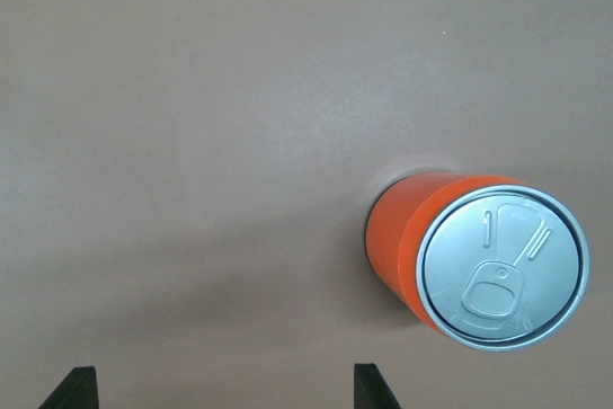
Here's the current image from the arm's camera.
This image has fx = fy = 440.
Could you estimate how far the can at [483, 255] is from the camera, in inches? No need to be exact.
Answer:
17 inches.
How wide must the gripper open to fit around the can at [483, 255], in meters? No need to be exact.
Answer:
roughly 0.17 meters
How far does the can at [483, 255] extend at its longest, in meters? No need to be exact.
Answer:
It's 0.25 meters long.
